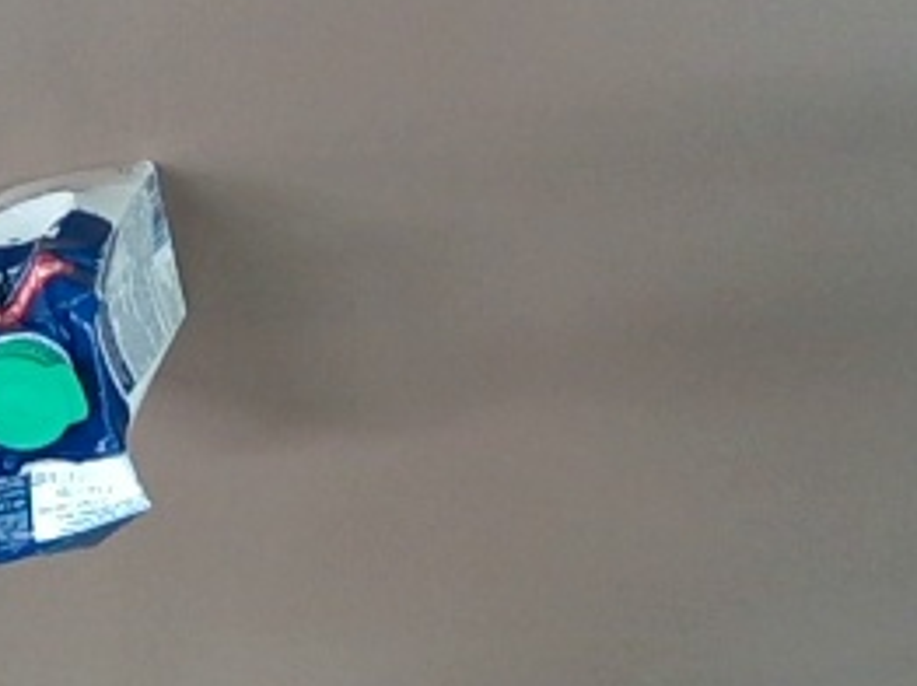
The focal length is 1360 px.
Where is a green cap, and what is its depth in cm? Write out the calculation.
Position in the image: (26, 397)
Endpoints: (0, 341), (45, 447)
Apparent span = sqrt((45 - 0)**2 + (447 - 341)**2) = 115 px
Physical span ~ 3.4 cm
Depth = focal length * physical span / apparent span = 1360 * 3.4 / 115 = 40.2 cm
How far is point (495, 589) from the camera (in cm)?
62.6
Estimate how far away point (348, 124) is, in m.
0.560
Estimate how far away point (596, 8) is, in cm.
54.7
